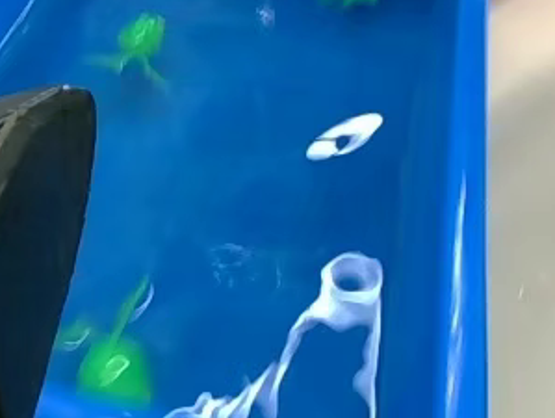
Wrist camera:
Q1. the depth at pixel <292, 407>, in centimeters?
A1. About 19.7 centimeters.

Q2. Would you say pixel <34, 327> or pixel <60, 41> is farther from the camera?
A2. Pixel <60, 41>.

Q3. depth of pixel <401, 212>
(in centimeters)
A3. About 23.9 centimeters.

